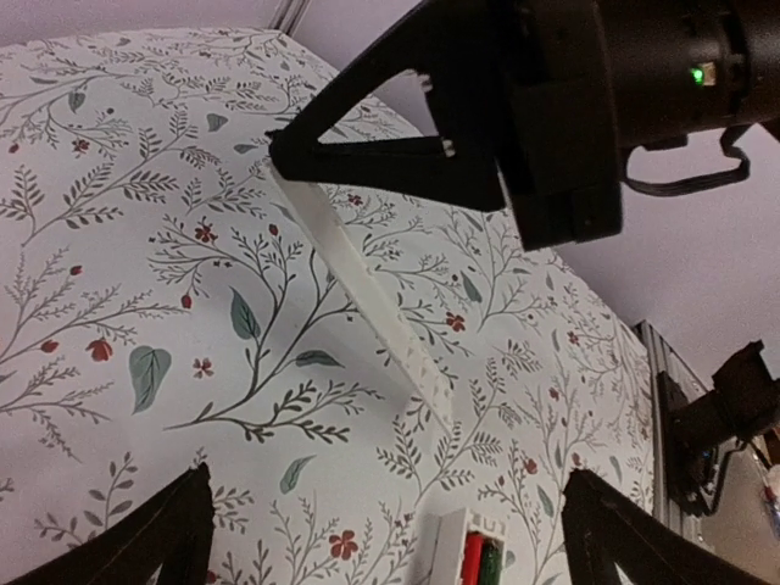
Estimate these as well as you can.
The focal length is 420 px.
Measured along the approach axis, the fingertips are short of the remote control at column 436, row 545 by 44 millimeters.
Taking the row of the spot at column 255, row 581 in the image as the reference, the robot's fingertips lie above it.
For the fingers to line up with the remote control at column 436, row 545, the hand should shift 24 millimeters right.
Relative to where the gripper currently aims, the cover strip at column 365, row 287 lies 10 millimeters left and 11 millimeters up.
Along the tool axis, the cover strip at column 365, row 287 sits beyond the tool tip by 98 millimeters.
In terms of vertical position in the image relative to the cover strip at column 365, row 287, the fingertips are further down.
